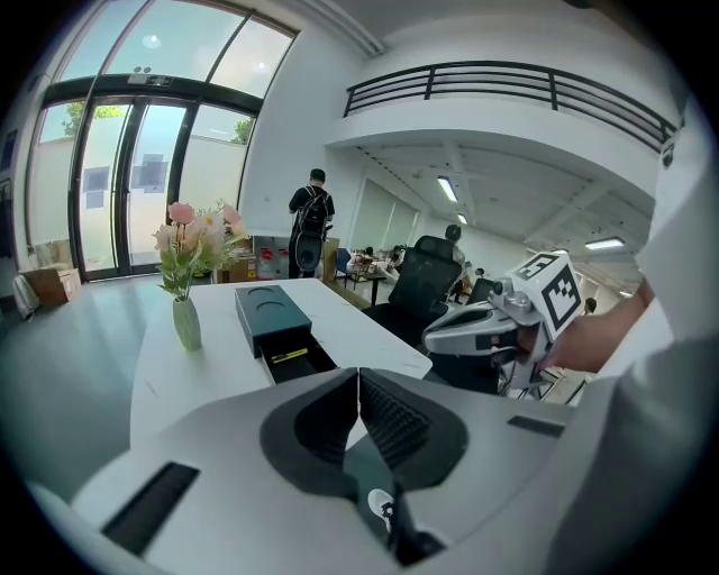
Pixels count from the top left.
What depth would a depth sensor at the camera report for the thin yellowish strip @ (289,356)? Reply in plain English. The image puts the thin yellowish strip @ (289,356) at a depth of 1.2 feet.
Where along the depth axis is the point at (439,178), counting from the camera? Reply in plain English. The point at (439,178) is at a depth of 8.2 feet.
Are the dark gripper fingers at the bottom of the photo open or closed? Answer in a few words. Closed, with tips together
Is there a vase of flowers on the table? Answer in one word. Yes
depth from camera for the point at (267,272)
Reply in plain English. The distance between the lens and the point at (267,272) is 6.6 feet.
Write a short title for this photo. Gripper at a white office table
